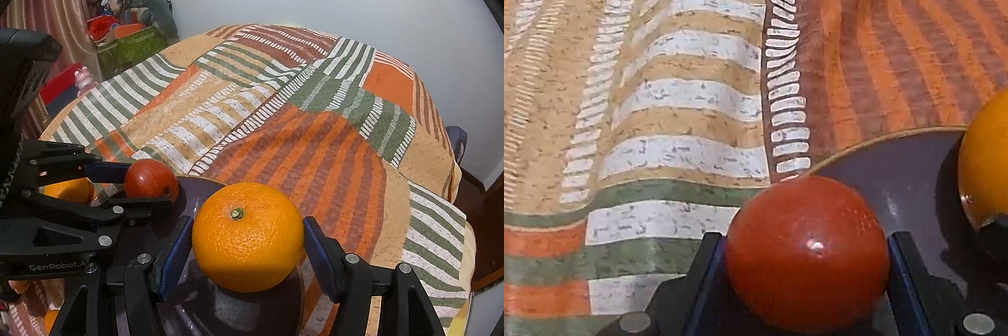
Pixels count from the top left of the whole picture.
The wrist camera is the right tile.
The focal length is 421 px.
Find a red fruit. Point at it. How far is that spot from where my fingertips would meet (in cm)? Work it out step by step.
Where the fingertips would meet: pixel (810, 245), depth ≈ 13.1 cm
Red fruit: pixel (808, 253), depth ≈ 9.3 cm
Ahead = object depth - fingertip depth = 9.3 - 13.1 = -3.8 cm
Right of the fingertips ≈ 0.0 cm
Down from the fingertips ≈ -0.8 cm
Straight-line distance = √(ahead² + right² + down²) = √((-3.8)² + 0.0² + (-0.8)²) = 3.9 cm
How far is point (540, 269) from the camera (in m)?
0.129
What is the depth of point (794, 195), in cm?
10.3
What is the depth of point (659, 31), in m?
0.169
